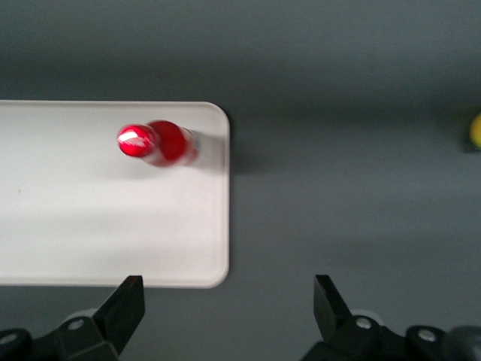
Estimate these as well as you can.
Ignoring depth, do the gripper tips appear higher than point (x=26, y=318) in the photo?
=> Yes.
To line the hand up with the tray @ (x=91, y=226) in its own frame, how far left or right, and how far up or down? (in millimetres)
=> Left by 216 millimetres and down by 48 millimetres.
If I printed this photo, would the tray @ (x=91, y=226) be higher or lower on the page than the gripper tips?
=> Higher.
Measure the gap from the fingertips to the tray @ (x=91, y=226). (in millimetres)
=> 343 millimetres.
